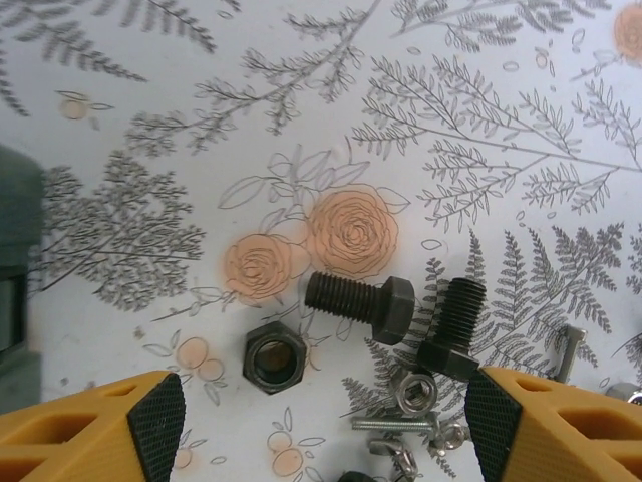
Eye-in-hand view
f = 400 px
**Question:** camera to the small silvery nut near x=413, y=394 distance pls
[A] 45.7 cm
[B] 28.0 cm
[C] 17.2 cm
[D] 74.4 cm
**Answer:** [C]

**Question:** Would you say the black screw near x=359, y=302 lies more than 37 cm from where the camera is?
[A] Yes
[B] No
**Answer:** [B]

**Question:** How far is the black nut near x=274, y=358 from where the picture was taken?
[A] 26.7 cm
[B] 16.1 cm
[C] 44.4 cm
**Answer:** [B]

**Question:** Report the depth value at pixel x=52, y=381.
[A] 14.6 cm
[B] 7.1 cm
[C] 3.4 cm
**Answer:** [A]

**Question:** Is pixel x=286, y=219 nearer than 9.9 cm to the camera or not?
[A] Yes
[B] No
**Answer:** [B]

